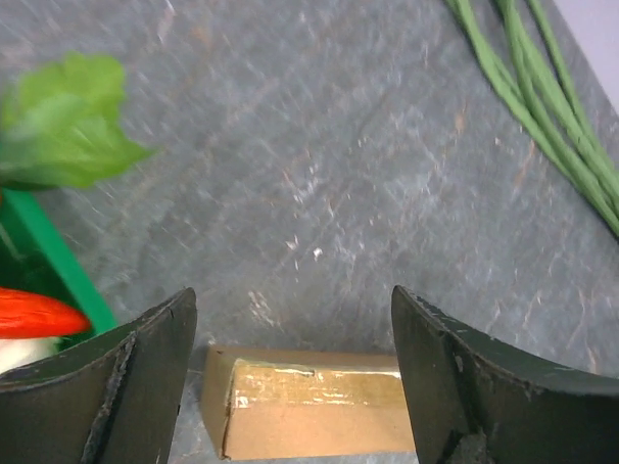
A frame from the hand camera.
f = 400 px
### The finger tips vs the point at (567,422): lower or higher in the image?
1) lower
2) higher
2)

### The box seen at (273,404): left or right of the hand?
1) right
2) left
2)

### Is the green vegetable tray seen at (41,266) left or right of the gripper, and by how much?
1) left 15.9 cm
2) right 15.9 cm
1)

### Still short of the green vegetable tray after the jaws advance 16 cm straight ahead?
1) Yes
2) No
2)

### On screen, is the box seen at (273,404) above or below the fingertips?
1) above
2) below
2)

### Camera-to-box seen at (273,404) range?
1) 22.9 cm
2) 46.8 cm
1)

